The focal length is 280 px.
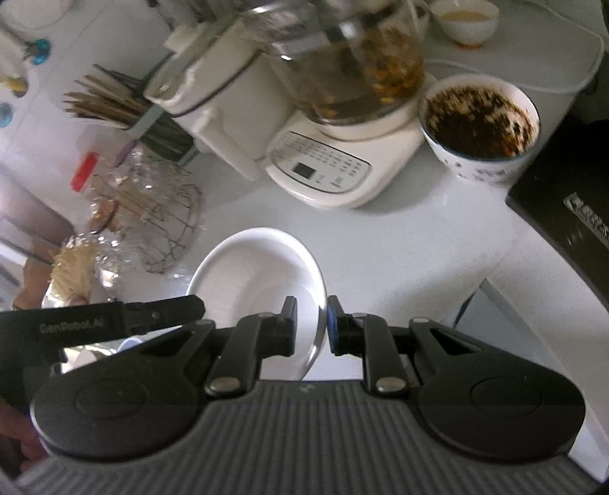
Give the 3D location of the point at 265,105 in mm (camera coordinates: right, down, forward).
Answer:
(-56, -166, 335)

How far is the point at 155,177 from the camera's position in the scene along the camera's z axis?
360mm

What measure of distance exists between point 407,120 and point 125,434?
1.006 feet

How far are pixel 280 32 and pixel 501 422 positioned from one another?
26.2cm

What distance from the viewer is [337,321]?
10.0 cm

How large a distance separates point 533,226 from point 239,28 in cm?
37.6

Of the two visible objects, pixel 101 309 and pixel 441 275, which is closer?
pixel 101 309

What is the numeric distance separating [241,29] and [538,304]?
0.417 metres

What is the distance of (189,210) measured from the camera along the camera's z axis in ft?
1.397

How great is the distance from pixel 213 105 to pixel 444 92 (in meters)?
0.261

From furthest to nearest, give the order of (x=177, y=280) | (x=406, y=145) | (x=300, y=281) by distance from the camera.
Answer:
(x=177, y=280)
(x=406, y=145)
(x=300, y=281)

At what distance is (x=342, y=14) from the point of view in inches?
6.46

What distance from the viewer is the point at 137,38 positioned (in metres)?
0.362

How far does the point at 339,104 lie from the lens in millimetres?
245

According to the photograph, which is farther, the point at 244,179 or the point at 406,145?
the point at 244,179

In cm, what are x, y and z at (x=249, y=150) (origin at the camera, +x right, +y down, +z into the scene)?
(-7.9, -10.9, 35.1)

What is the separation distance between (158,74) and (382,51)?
331 millimetres

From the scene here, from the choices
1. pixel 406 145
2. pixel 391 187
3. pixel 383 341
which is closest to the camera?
pixel 383 341

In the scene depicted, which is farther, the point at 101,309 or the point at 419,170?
the point at 419,170

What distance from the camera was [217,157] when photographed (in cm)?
46.1

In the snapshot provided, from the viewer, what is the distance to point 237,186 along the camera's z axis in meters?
0.401

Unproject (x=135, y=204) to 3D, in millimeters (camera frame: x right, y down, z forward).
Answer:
(-241, -41, 337)

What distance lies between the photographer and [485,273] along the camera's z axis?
21.3cm
